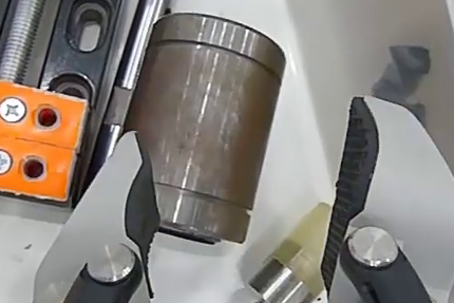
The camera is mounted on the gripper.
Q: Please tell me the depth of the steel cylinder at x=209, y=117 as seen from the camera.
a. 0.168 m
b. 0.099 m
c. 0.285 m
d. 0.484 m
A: a
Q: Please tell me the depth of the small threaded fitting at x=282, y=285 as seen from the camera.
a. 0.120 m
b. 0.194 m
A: b
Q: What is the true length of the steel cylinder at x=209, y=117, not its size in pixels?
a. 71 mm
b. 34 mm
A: a
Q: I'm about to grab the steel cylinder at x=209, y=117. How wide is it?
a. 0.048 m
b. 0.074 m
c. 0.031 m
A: a
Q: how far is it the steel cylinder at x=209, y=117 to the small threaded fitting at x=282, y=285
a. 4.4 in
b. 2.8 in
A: b
